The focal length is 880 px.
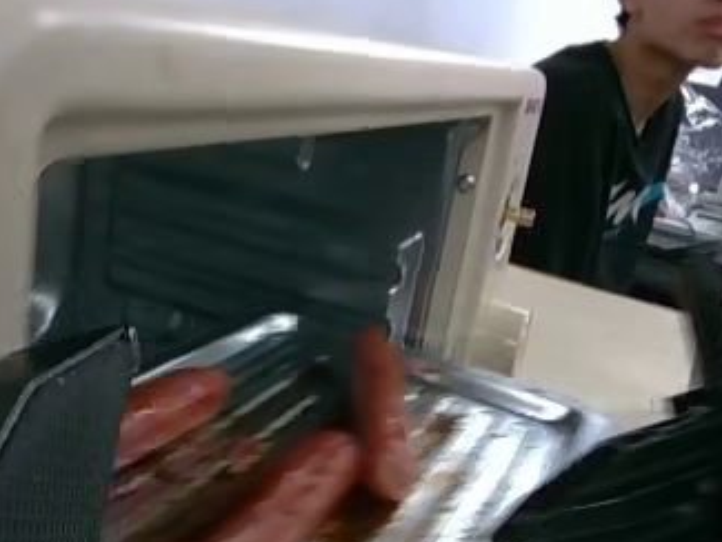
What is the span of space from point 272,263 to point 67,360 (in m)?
0.295

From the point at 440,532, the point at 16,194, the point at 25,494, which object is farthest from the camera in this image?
the point at 440,532

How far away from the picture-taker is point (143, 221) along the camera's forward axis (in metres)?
0.366

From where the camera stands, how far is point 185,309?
37.7cm

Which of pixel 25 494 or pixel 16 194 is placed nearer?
pixel 25 494

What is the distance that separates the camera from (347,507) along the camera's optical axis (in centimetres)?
23.9

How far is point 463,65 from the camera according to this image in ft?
0.851

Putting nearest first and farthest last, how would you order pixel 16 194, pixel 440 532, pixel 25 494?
pixel 25 494 < pixel 16 194 < pixel 440 532

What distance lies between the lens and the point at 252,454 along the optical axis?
0.823 ft

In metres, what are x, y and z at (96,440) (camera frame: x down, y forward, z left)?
(0.018, 0.092, 0.028)

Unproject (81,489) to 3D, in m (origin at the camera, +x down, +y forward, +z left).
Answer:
(0.022, 0.086, 0.028)

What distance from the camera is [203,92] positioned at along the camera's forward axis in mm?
132

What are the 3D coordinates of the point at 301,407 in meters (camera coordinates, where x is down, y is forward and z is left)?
(0.045, 0.290, 0.020)

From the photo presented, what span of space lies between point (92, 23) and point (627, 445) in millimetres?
165

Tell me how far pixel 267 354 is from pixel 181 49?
22.5cm

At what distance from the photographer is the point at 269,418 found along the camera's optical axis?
10.88 inches

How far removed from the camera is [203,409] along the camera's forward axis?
0.267 m

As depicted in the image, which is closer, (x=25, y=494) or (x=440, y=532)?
(x=25, y=494)

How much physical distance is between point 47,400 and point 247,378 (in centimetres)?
23.6

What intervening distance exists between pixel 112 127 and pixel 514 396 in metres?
0.252

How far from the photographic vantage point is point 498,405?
1.089 ft

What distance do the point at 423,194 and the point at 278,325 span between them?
8.3cm

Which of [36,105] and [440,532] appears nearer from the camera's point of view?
[36,105]
